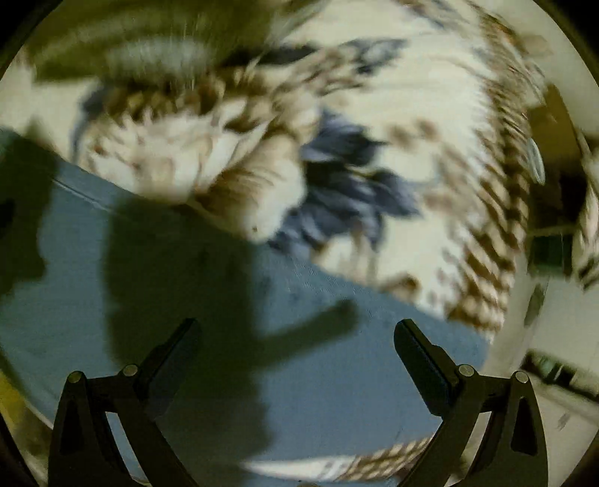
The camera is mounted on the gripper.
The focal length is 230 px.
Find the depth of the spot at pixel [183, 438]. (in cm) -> 8.9 centimeters
